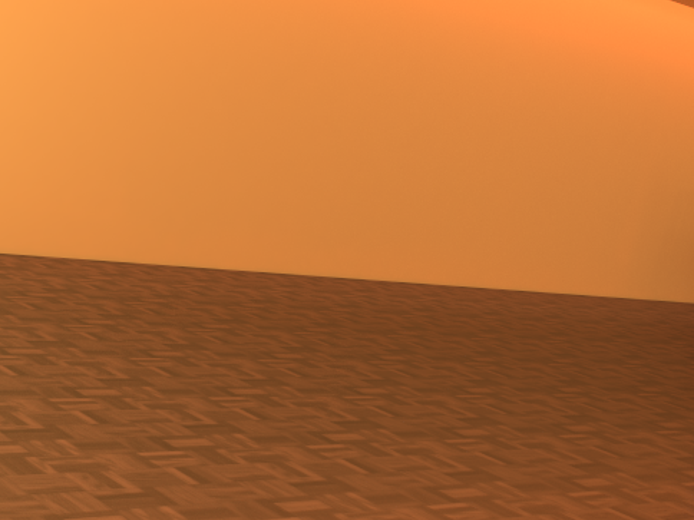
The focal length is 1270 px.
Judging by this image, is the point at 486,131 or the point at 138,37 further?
the point at 486,131

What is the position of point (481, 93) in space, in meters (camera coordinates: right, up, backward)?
(0.70, 0.87, -6.57)

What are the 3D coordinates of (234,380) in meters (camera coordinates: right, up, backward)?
(-0.30, -0.32, -3.50)

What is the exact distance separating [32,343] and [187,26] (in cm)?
227

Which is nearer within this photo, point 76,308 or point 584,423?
point 584,423

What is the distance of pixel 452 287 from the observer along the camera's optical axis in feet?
21.7

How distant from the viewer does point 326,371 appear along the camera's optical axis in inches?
150

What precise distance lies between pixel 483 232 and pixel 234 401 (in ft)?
12.1

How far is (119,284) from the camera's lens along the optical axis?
4880mm

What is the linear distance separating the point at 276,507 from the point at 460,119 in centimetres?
432

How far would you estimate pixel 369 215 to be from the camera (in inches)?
247

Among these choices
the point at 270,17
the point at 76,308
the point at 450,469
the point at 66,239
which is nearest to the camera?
the point at 450,469

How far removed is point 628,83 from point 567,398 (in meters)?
3.70

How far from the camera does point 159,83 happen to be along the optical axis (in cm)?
545

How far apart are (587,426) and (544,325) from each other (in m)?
2.07

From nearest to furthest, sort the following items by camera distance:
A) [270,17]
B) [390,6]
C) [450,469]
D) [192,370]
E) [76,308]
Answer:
[450,469] → [192,370] → [76,308] → [270,17] → [390,6]

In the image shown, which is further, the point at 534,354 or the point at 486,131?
the point at 486,131

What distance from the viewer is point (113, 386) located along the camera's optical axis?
10.5ft

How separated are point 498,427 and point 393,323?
1.63 meters

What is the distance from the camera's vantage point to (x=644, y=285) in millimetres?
7674

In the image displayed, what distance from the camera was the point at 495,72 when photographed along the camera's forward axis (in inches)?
260

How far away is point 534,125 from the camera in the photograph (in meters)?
6.85

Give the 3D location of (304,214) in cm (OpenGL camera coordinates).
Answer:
(-20, 22, -604)
